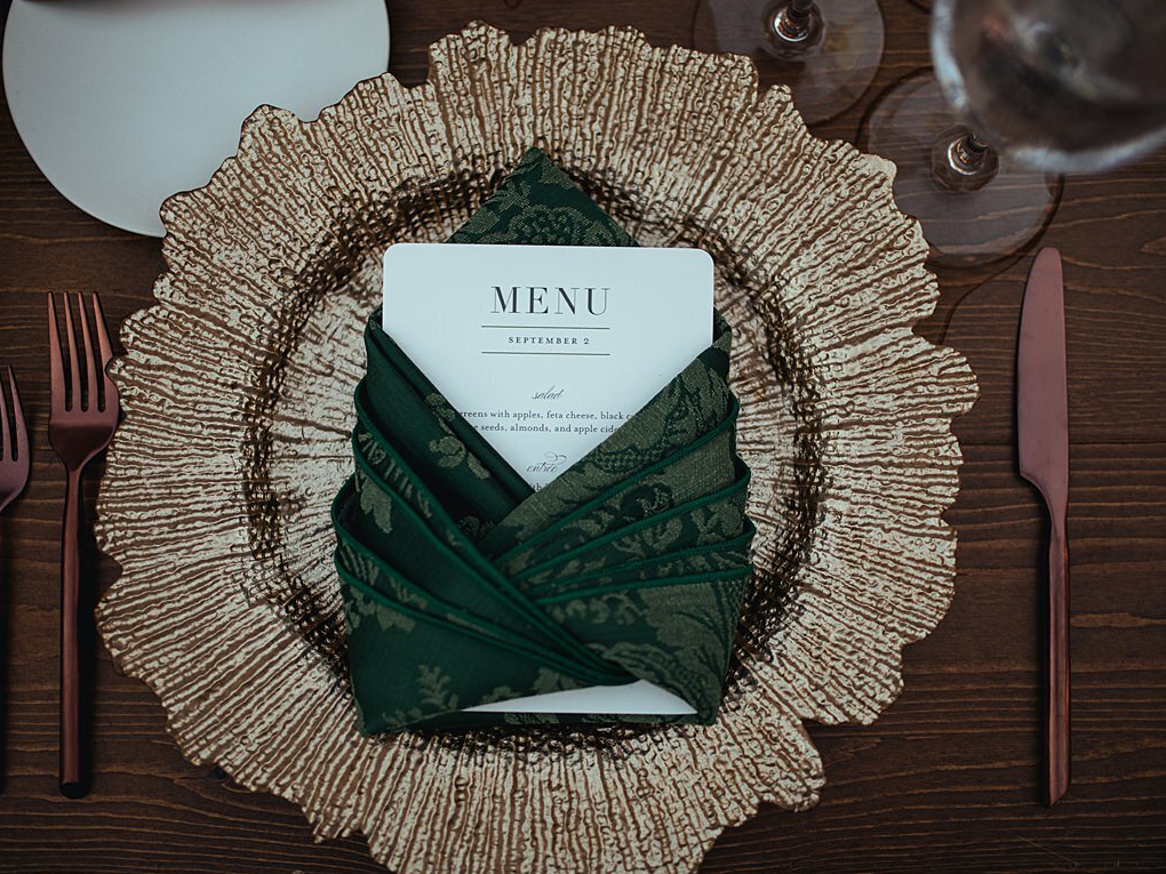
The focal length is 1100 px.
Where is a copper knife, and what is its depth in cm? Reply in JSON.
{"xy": [1046, 481], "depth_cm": 44.5}
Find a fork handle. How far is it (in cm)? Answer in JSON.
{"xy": [71, 647], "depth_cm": 43.1}
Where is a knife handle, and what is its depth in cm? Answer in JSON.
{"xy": [1057, 665], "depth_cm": 44.0}
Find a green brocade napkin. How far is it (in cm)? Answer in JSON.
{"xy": [546, 548], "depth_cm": 38.5}
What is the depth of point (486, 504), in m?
0.396
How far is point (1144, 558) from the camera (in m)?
0.456
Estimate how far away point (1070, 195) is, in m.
0.462
